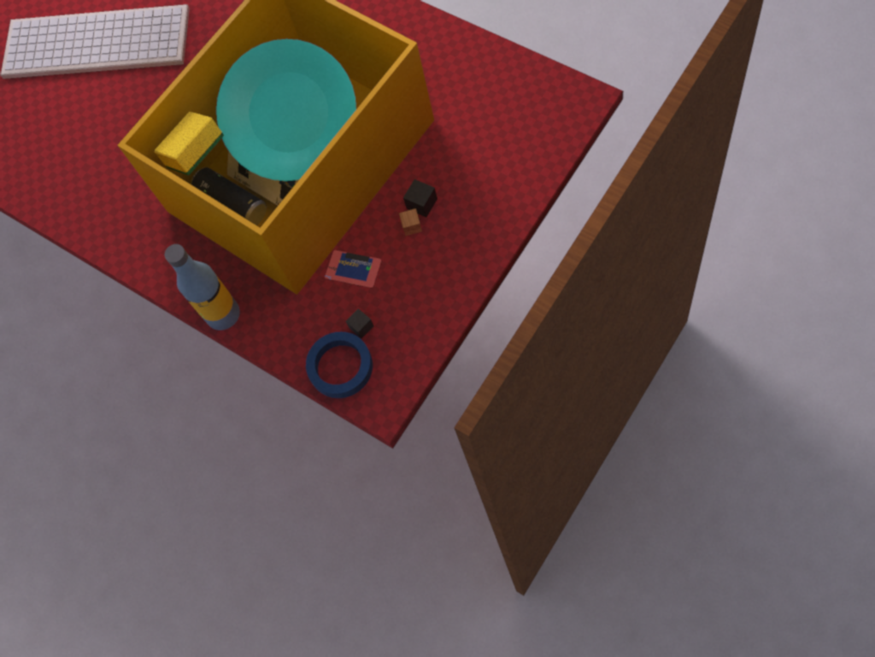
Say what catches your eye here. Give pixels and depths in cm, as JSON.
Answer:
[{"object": "card", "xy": [353, 269], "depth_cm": 179.8}, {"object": "can", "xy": [229, 195], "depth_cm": 181.9}]

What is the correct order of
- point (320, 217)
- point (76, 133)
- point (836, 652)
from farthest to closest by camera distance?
point (836, 652), point (76, 133), point (320, 217)

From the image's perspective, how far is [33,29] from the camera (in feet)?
6.766

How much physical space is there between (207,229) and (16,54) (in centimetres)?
60.3

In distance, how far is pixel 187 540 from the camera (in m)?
2.525

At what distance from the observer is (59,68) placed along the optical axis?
6.633 ft

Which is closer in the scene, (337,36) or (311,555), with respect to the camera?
(337,36)

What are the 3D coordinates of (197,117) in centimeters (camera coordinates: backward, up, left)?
(-172.5, 34.0, 38.7)

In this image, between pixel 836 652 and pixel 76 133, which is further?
pixel 836 652

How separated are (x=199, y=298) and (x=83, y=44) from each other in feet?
2.252

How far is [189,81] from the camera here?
1.740 metres

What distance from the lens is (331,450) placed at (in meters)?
2.564

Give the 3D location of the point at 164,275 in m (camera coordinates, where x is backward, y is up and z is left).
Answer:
(-1.841, 0.092, 0.471)

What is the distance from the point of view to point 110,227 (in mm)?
1891

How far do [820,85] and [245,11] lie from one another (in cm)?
165.6

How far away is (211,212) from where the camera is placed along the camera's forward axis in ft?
5.489

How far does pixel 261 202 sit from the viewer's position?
5.970 ft

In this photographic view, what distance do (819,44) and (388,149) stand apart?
1.560 m
